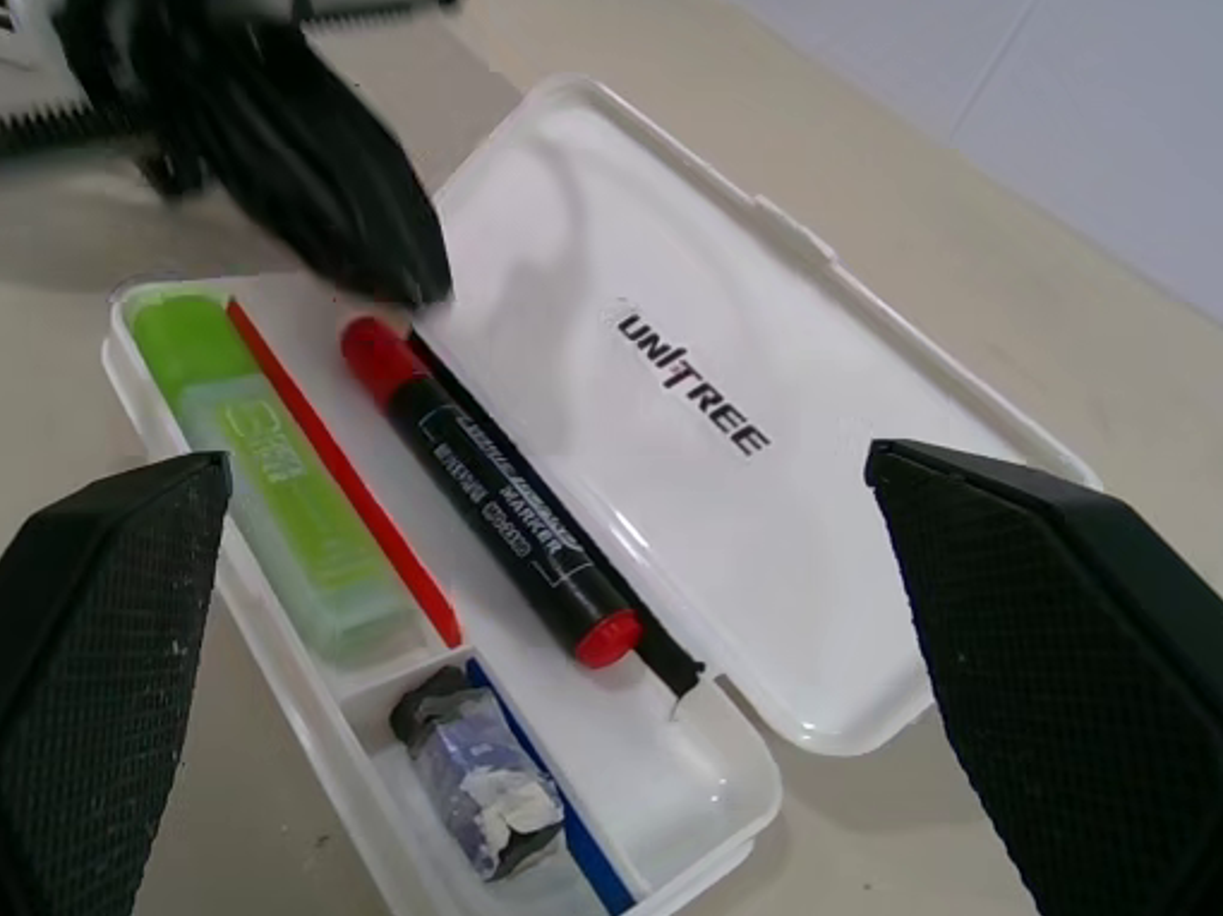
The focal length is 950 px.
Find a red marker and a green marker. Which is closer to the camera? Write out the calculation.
Red marker: at (502, 502), depth ≈ 23.7 cm
Green marker: at (341, 595), depth ≈ 20.2 cm
Compare the depths: 20.2 < 23.7
Closer: green marker
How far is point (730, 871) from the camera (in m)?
0.206
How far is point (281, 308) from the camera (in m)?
0.285
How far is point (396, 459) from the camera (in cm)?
26.2
